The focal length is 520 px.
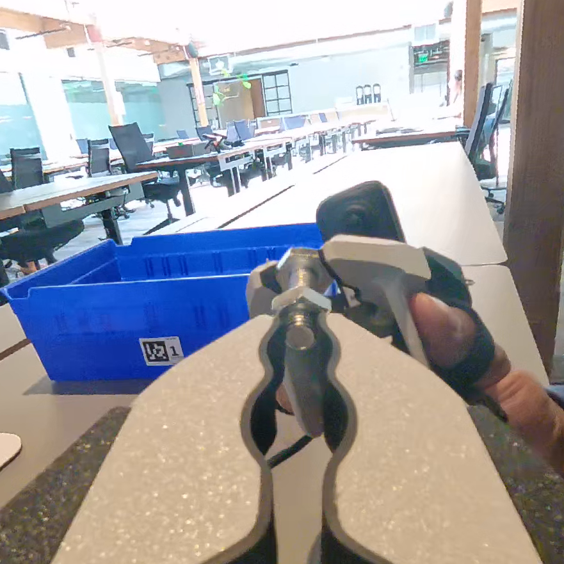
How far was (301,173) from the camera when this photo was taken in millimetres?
2273

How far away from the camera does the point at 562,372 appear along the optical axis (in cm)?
183.5

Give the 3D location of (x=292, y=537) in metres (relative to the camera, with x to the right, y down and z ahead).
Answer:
(0.006, 0.148, 0.276)

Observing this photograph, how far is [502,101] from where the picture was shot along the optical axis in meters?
3.366

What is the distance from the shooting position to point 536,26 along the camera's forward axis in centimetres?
162.3

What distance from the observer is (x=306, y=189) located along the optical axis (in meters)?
1.715

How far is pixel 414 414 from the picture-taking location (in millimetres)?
89

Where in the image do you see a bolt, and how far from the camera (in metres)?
(297, 284), 0.157 metres

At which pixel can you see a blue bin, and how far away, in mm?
(111, 311), 476 mm

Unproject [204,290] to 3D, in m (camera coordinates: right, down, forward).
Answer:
(-0.066, 0.012, 0.453)

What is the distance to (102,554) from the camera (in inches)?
2.50

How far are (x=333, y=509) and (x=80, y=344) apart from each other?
475 mm

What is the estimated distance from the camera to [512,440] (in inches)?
3.24
